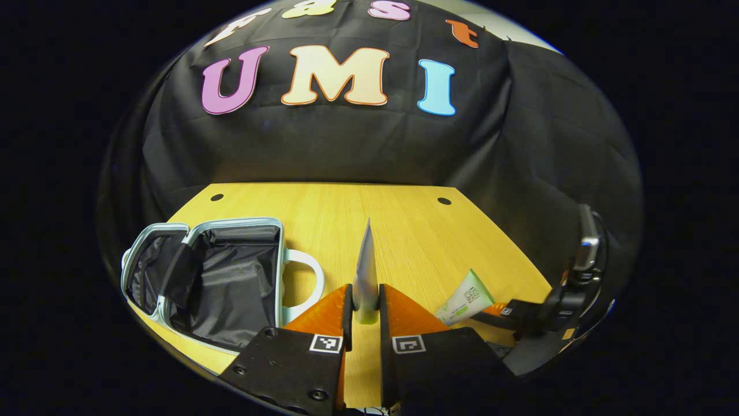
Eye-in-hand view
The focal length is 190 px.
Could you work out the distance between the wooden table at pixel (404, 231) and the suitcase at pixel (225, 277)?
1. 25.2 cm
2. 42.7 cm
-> 2
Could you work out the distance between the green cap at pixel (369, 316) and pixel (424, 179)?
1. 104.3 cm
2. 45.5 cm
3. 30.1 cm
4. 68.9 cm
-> 4
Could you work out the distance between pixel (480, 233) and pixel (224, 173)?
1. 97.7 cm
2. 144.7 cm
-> 1
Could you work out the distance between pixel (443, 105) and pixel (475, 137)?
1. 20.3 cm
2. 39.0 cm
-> 1
